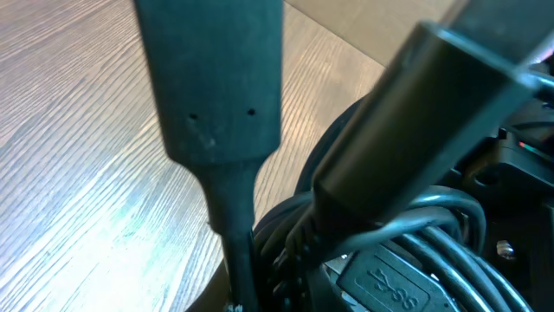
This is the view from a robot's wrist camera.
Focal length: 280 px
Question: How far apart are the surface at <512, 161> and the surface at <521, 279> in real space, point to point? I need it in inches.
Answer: It's about 1.7 inches.

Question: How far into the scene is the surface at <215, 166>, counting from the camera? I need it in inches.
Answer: Roughly 2.4 inches.

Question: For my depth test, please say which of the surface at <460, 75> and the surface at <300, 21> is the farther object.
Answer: That would be the surface at <300, 21>.

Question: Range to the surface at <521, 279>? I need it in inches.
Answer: Estimated at 4.1 inches.

